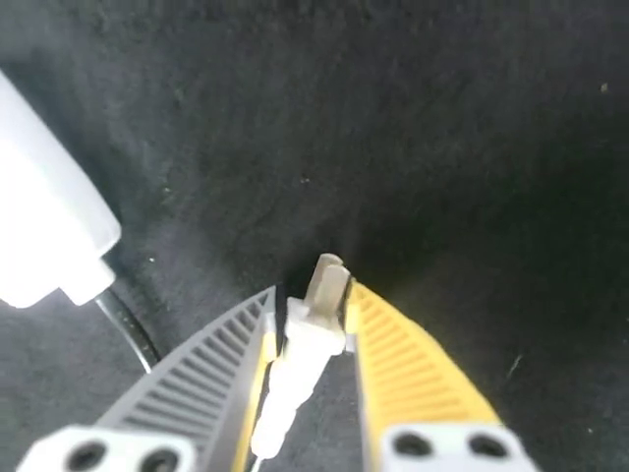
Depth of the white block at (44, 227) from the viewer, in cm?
10.6 cm.
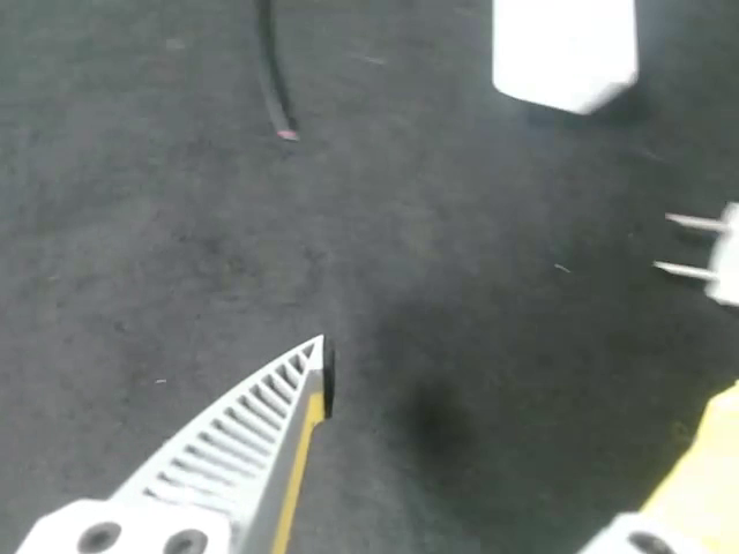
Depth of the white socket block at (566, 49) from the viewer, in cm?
14.2 cm.
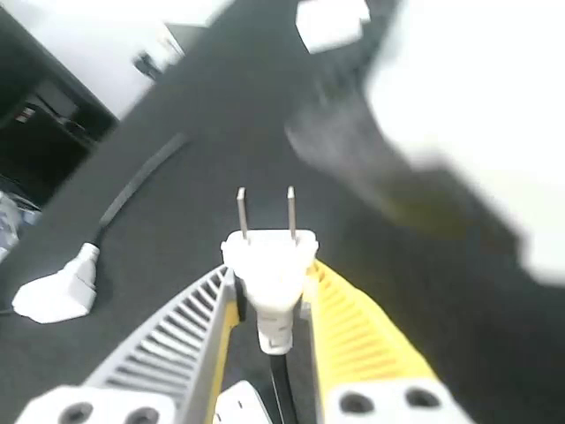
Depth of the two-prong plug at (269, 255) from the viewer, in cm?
11.7 cm.
